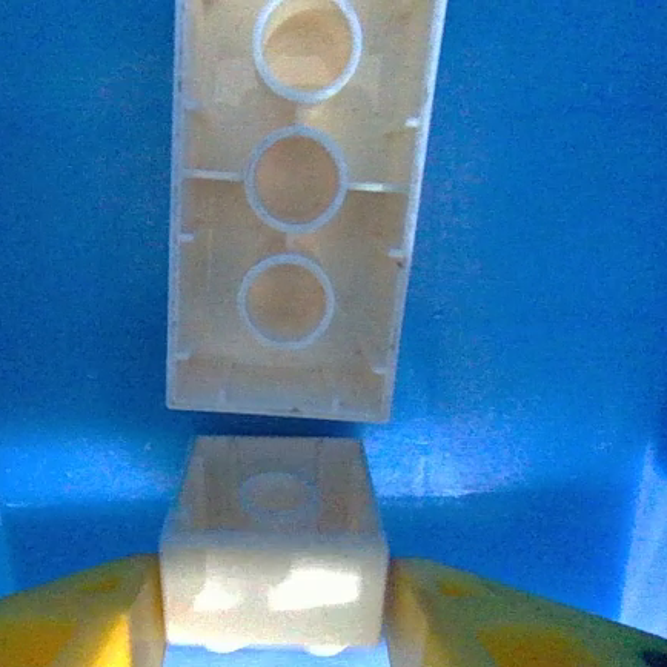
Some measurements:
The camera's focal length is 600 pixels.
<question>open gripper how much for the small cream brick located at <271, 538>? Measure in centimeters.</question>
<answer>Something like 3 cm.</answer>
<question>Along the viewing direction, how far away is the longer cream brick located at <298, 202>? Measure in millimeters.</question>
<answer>Approximately 82 mm.</answer>
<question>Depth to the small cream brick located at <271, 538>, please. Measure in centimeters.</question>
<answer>Estimated at 9 cm.</answer>
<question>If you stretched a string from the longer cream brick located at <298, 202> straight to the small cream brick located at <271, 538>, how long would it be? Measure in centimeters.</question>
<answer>Around 5 cm, point to point.</answer>
